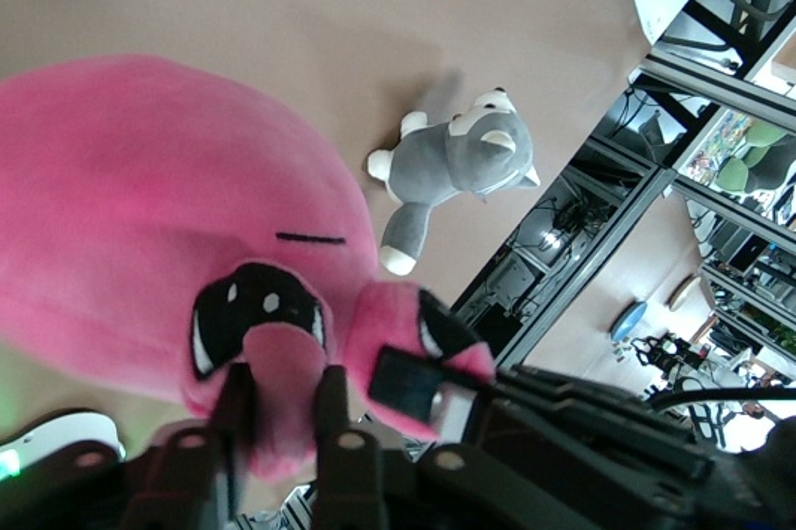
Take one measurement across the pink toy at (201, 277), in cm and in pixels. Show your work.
Actual size ≈ 12.4 cm
Edge pixels: (141, 392), (289, 109)
Size in pixels = √((289 − 141)² + (392 − 109)²) = 319 px
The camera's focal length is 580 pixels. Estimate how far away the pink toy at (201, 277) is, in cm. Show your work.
Depth = focal length × actual size / size in pixels = 580 × 12.4 / 319 = 22.5 cm
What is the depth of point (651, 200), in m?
1.649
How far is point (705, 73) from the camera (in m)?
1.014
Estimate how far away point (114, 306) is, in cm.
20.4
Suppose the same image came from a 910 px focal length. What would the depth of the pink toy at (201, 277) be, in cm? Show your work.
Depth = focal length × actual size / size in pixels = 910 × 12.4 / 319 = 35.4 cm
